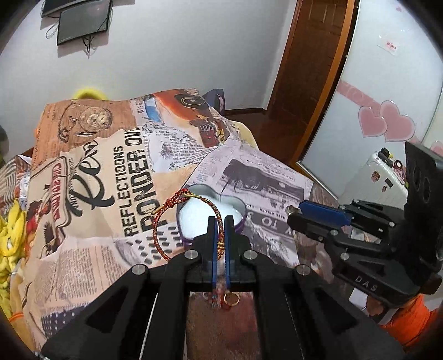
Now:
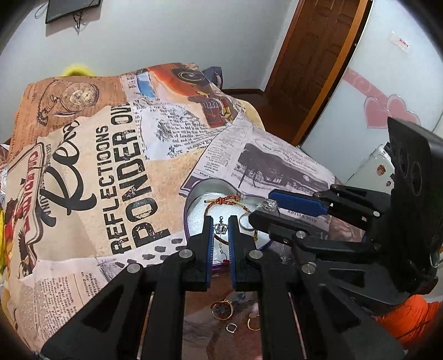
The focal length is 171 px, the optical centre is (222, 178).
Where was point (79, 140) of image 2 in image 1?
[100, 156]
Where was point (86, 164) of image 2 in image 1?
[106, 174]
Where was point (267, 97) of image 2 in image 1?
[270, 115]
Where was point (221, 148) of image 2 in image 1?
[210, 163]
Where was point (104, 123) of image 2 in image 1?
[119, 144]
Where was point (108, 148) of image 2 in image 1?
[123, 163]
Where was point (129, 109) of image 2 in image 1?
[139, 133]
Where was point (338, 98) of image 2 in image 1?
[333, 111]
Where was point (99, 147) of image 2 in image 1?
[116, 162]
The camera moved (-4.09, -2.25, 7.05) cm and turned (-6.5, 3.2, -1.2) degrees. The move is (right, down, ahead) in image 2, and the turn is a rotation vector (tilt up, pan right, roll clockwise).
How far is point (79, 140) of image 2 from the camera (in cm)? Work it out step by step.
In image 1: (100, 156)
Lens distortion: too large to triangulate
Estimated depth ≈ 20.1 cm
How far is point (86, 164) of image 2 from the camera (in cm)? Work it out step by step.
In image 1: (106, 174)
Lens distortion: too large to triangulate
Estimated depth ≈ 18.9 cm
